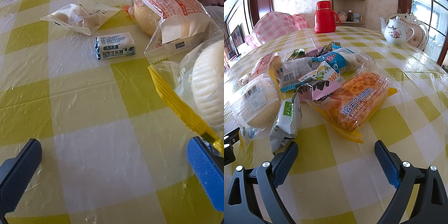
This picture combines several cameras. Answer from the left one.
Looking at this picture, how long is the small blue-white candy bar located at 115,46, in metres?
approximately 0.038 metres

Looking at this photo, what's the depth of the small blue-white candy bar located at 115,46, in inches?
approximately 6.1 inches

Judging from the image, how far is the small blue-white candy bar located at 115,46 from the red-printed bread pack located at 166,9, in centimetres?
approximately 5.6 centimetres

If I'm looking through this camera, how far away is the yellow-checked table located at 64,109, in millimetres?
approximately 131 millimetres

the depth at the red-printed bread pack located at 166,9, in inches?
approximately 5.2 inches

